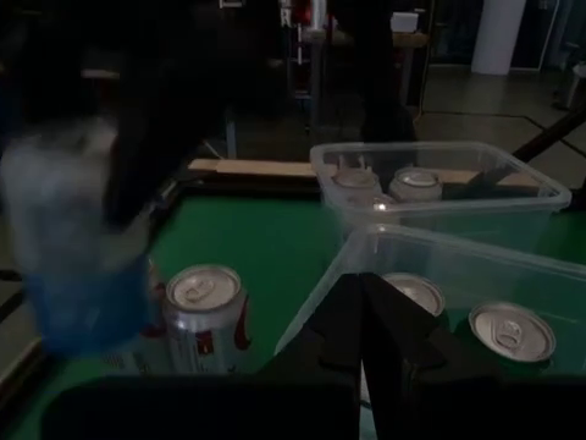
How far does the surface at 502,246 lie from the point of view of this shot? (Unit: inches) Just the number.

16

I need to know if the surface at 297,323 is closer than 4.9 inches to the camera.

No

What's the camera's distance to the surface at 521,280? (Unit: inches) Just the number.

12

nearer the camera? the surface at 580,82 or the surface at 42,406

surface at 42,406

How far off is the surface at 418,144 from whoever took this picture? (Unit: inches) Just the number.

21

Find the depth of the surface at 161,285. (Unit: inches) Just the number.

13

